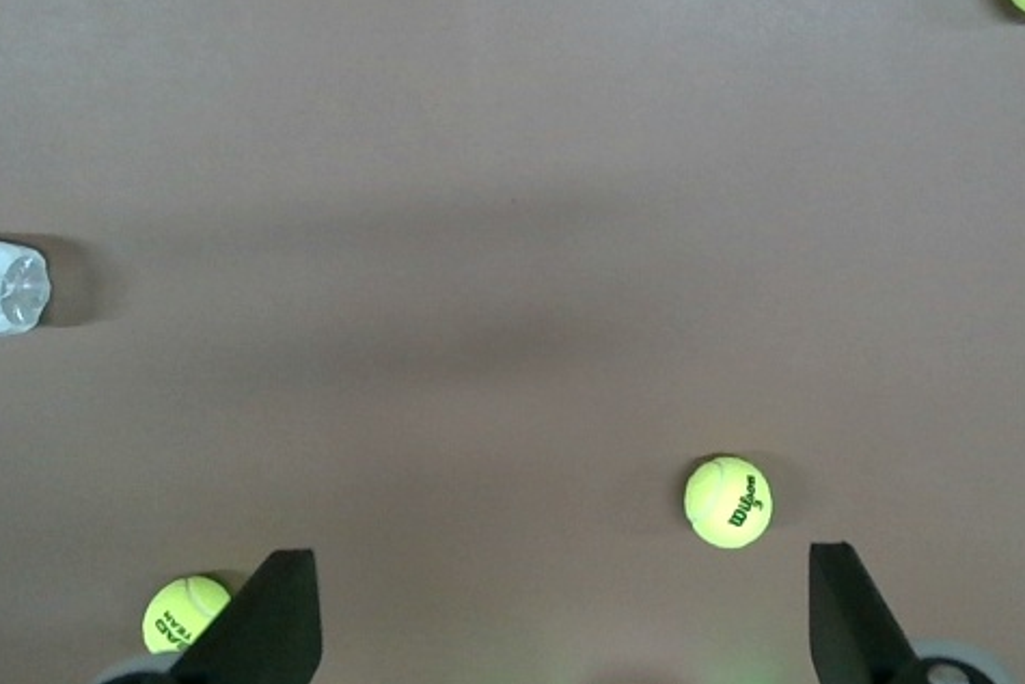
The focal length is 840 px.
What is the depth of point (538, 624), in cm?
73.2
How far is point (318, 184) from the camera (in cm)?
64.5
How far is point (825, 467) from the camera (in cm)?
68.8
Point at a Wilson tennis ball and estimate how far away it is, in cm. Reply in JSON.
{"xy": [728, 499], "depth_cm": 64.0}
